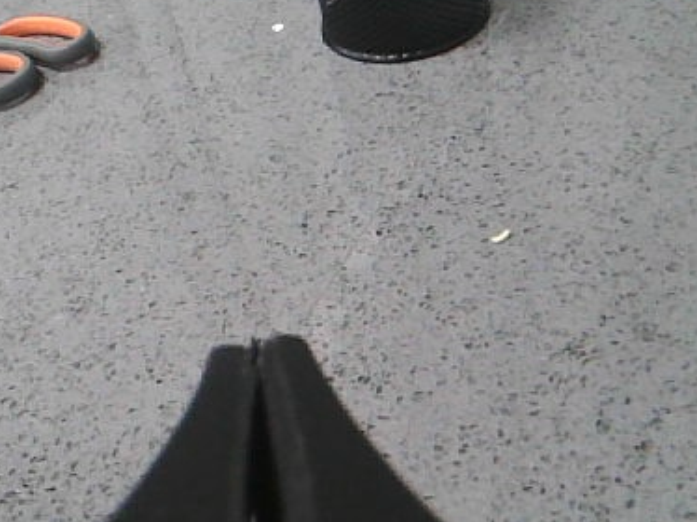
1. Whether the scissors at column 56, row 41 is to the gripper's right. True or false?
false
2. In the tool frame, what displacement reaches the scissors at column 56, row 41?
left: 11.0 centimetres, down: 4.6 centimetres, forward: 40.3 centimetres
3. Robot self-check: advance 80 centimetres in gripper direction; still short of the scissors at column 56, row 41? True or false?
false
